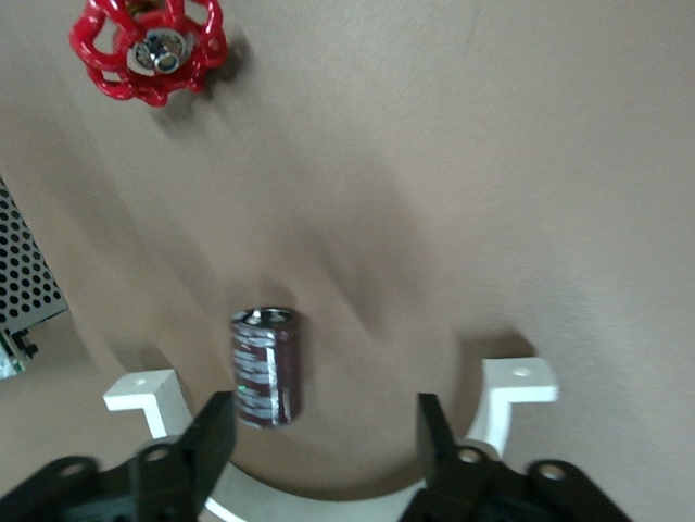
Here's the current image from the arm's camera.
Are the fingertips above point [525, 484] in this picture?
yes
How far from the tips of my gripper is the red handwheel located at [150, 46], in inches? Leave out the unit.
5.8
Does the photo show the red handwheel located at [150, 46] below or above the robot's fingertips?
above
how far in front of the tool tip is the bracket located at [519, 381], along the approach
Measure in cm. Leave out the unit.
0.7
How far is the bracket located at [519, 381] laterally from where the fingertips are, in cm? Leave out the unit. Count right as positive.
7.9
